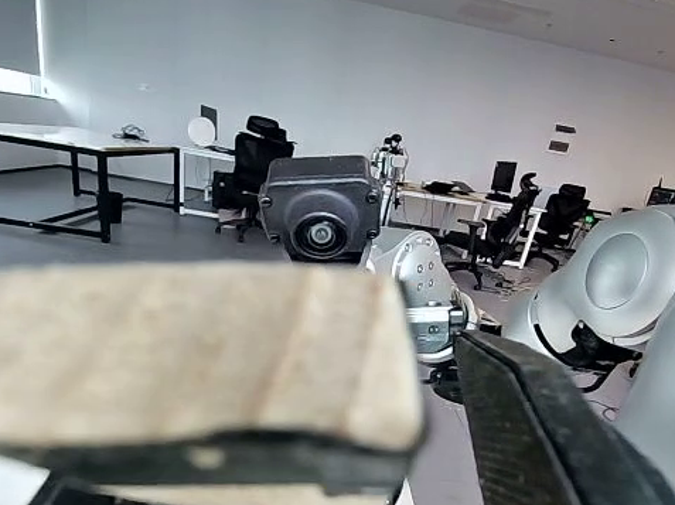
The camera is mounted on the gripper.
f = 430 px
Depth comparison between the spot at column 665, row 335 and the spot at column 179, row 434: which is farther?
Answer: the spot at column 665, row 335
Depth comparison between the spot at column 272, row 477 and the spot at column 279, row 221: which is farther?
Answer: the spot at column 279, row 221
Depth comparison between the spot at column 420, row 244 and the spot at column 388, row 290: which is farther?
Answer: the spot at column 420, row 244
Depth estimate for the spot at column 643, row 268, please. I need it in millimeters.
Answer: about 272mm
